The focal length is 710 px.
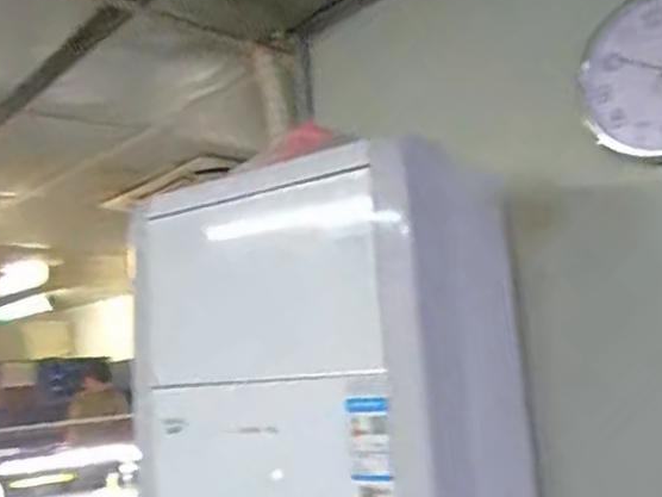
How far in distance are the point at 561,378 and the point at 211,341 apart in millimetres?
815

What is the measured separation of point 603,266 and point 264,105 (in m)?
1.62

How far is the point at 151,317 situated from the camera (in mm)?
1644

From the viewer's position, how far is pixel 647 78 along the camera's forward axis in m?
1.22

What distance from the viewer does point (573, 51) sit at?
1326mm

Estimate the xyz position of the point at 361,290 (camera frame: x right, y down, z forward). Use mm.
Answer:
(73, 100, 1711)

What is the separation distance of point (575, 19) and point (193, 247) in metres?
0.86

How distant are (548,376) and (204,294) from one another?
75.9 cm

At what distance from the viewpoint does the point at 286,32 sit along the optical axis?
6.657 ft

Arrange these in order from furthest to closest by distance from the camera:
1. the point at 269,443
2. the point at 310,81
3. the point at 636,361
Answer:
1. the point at 310,81
2. the point at 636,361
3. the point at 269,443

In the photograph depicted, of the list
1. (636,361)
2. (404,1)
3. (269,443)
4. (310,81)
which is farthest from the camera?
(310,81)

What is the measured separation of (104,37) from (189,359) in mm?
1093

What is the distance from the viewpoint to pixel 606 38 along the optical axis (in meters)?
1.27

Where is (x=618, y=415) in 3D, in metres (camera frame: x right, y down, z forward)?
(0.505, 0.293, 1.240)

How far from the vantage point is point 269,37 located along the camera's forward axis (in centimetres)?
205.5

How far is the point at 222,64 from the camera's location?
2.35 metres

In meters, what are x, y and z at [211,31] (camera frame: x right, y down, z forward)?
(-0.345, -0.625, 2.053)

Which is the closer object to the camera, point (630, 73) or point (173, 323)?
point (630, 73)

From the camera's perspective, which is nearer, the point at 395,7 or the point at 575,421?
the point at 575,421

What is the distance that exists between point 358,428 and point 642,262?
60.6 cm

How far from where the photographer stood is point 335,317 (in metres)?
1.73

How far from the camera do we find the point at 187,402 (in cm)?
125.2

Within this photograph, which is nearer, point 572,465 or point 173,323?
point 572,465
